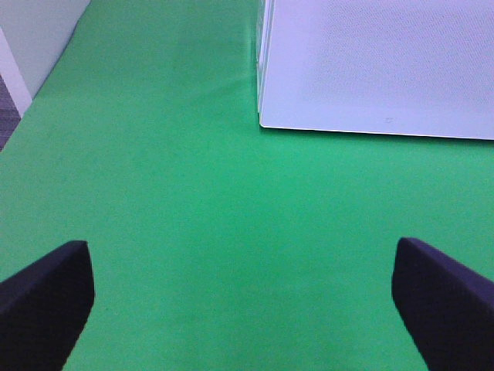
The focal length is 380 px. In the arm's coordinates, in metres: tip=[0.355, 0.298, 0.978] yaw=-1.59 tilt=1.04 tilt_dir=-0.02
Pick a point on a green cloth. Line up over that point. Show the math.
Green cloth: pixel (192, 201)
Where the gripper would land: below the image
Gap right in the image ≈ -0.051 m
Gap up in the image ≈ 0.187 m
Image right, in the arm's axes = (cos(yaw), sin(yaw)) = (cos(-1.59), sin(-1.59)) = (-0.019, -1.000)
Image up, in the arm's axes = (-sin(yaw), cos(yaw)) = (1.000, -0.019)
Move = gap right × image right + gap up × image up = -0.051 × (-0.019, -1.000) + 0.187 × (1.000, -0.019) = (0.188, 0.047) m
New position = tip + move = (0.355, 0.298) + (0.188, 0.047) = (0.543, 0.345) m
Length of the move = √(0.188² + 0.047²) = 0.194 m
Lined up already (within 0.02 m)? 0.194 ≥ 0.02, so no
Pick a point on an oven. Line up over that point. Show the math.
Oven: pixel (371, 69)
Where the gripper would land: below the image
Gap right in the image ≈ 0.147 m
Gap up in the image ≈ 0.304 m
Image right, in the arm's axes = (cos(yaw), sin(yaw)) = (cos(-1.59), sin(-1.59)) = (-0.019, -1.000)
Image up, in the arm's axes = (-sin(yaw), cos(yaw)) = (1.000, -0.019)
Move = gap right × image right + gap up × image up = 0.147 × (-0.019, -1.000) + 0.304 × (1.000, -0.019) = (0.301, -0.153) m
New position = tip + move = (0.355, 0.298) + (0.301, -0.153) = (0.656, 0.145) m
Length of the move = √(0.301² + (-0.153)²) = 0.338 m
Lined up already (within 0.02 m)? 0.338 ≥ 0.02, so no
